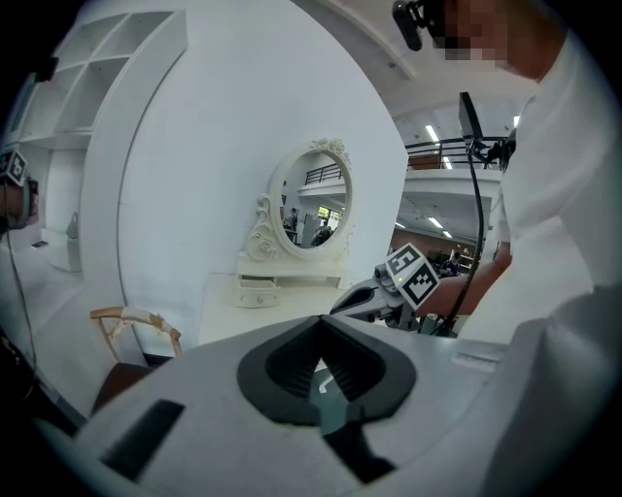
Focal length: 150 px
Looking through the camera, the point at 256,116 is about 56.1cm away.
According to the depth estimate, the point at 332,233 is 104.5cm from the camera.
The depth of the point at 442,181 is 214.6cm.
